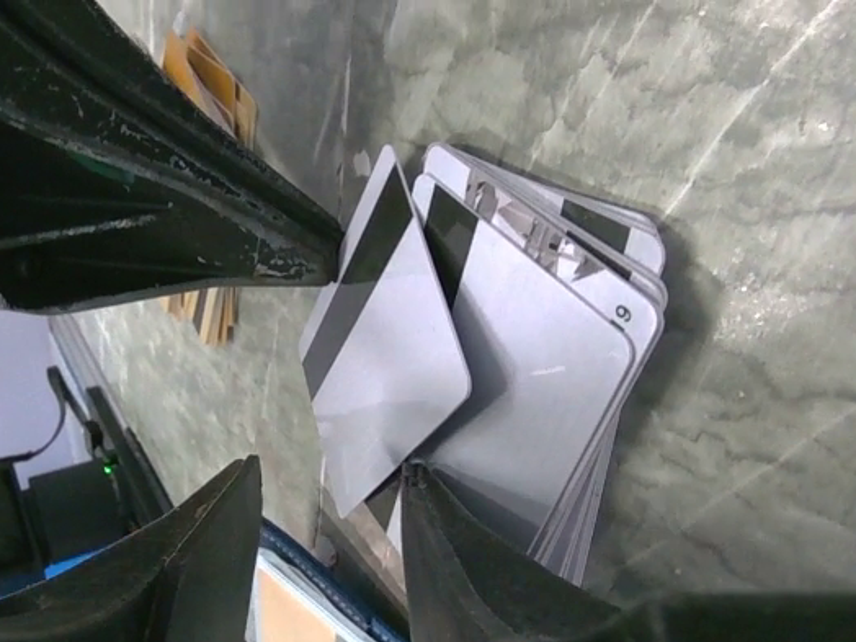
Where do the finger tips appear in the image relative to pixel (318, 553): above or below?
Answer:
above
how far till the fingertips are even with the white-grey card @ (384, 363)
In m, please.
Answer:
0.020 m
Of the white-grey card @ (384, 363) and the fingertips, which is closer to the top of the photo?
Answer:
the white-grey card @ (384, 363)
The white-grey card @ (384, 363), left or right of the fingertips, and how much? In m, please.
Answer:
0.012 m right
